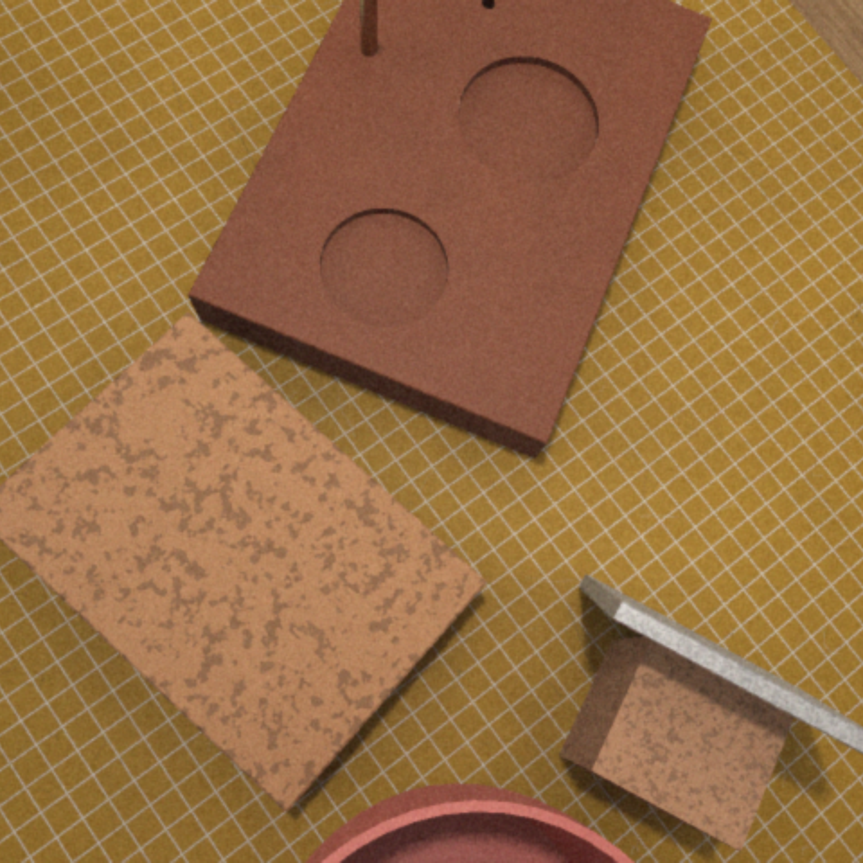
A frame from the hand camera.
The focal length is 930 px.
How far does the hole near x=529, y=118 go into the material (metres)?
Approximately 0.004 metres.
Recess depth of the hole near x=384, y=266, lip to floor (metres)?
Approximately 0.004 metres.
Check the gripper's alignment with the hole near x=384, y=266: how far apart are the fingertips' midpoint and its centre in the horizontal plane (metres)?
Approximately 0.143 metres.
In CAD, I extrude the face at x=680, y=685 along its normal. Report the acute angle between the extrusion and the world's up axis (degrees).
Approximately 0°.
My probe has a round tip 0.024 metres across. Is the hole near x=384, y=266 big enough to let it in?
Yes.
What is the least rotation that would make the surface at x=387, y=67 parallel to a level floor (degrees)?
Approximately 0°.
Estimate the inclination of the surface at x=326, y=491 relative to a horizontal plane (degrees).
Approximately 0°.
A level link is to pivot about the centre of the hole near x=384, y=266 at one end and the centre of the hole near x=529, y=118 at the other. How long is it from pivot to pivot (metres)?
Approximately 0.079 metres.
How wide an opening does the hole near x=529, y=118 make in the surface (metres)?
Approximately 0.052 metres.
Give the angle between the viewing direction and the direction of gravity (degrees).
Approximately 15°.
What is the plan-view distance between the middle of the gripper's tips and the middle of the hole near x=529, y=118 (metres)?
Approximately 0.207 metres.
